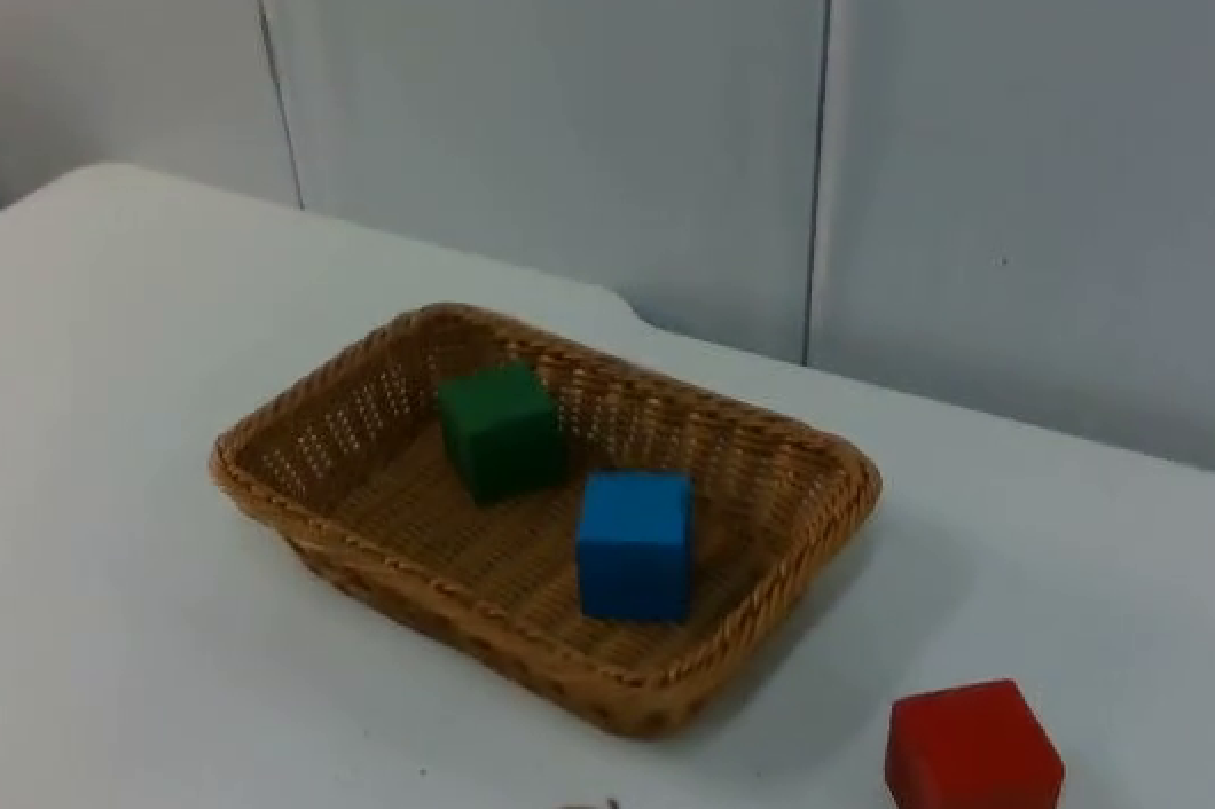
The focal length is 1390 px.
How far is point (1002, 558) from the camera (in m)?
0.688
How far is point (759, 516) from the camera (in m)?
0.696
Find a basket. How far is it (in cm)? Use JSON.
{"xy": [468, 601], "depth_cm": 60.1}
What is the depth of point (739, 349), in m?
0.845
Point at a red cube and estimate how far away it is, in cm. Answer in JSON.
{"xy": [970, 768], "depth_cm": 53.1}
